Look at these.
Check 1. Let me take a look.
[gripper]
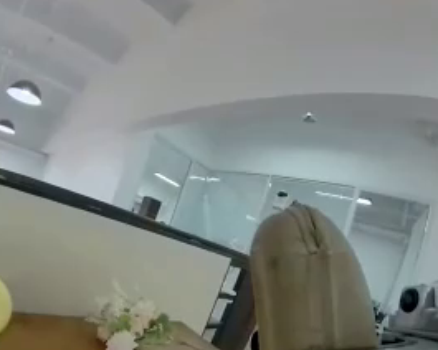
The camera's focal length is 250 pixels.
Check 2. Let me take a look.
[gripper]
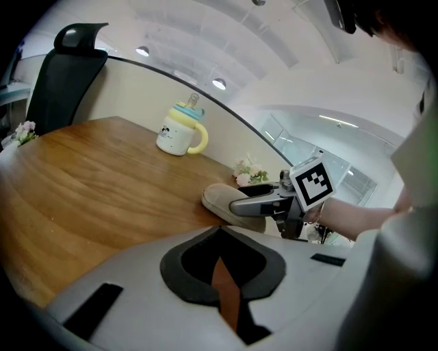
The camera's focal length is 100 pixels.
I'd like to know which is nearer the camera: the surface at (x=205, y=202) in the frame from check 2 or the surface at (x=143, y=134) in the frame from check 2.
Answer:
the surface at (x=205, y=202) in the frame from check 2
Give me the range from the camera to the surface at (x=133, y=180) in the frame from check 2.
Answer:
0.16 metres
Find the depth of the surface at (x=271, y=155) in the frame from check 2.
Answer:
0.68 metres
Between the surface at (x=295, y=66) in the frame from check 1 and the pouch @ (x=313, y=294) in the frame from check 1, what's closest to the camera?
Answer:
the pouch @ (x=313, y=294) in the frame from check 1
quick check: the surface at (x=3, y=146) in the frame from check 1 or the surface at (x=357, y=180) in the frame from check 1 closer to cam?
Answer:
the surface at (x=357, y=180) in the frame from check 1
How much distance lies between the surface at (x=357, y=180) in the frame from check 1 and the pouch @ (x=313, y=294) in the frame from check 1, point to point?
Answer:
3.74 metres
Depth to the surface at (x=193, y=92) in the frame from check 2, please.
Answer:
0.39 metres
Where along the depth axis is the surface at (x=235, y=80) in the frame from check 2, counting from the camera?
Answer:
3.48 metres
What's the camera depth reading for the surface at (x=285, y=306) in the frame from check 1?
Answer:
0.10 metres
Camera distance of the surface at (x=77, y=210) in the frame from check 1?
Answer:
0.50 metres
